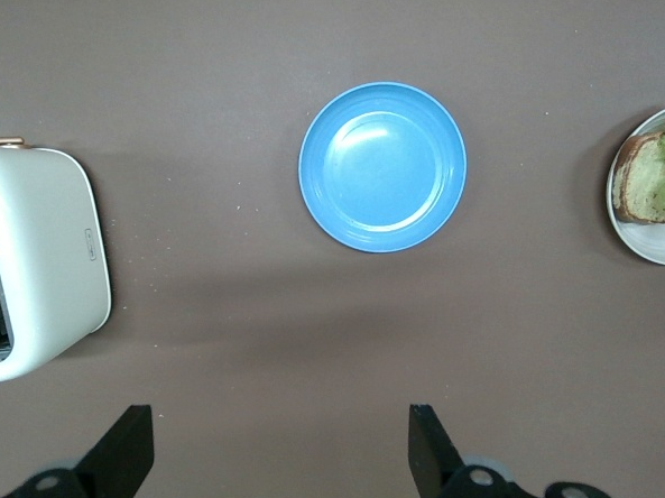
> In standard image coordinates, is the x value of the toaster greater than half the image width?
No.
> If the camera rolled a full turn around its lens axis, which side of the image would the toaster be on, right or left?
Left.
